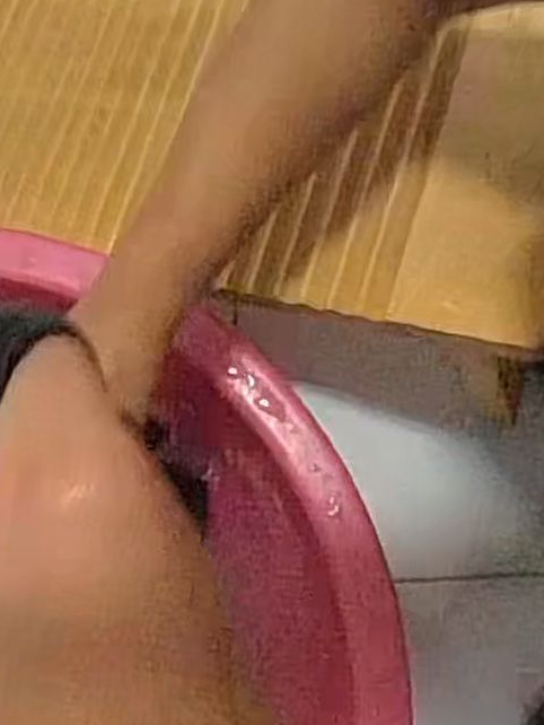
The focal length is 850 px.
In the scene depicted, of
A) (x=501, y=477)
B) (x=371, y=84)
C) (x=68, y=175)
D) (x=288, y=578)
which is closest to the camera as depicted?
(x=371, y=84)

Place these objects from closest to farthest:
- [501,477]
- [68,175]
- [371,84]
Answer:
[371,84], [68,175], [501,477]

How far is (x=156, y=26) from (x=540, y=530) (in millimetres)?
430

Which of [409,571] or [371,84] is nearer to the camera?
[371,84]

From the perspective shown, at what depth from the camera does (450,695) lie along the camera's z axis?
1.912 ft

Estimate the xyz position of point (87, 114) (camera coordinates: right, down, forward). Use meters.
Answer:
(-0.122, -0.162, 0.560)

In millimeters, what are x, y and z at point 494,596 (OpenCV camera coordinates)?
(157, 166, 602)

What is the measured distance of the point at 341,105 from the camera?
363 mm

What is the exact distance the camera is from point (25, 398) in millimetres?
151

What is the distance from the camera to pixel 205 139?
1.352 feet

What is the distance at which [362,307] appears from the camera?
1.472ft

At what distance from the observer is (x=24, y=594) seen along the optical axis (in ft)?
0.449

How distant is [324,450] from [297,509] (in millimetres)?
36

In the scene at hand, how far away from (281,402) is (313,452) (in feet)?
0.109

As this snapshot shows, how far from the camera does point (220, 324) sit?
483mm

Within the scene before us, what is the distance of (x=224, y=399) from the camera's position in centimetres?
48.5

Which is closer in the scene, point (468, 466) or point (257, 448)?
point (257, 448)

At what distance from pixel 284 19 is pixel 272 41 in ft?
0.037

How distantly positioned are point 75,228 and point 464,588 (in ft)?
1.196

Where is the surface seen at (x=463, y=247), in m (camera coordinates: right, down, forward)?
(0.097, -0.058, 0.441)

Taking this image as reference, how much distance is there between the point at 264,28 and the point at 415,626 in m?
0.413

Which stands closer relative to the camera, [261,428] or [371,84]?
[371,84]

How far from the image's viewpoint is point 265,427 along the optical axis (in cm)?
48.0
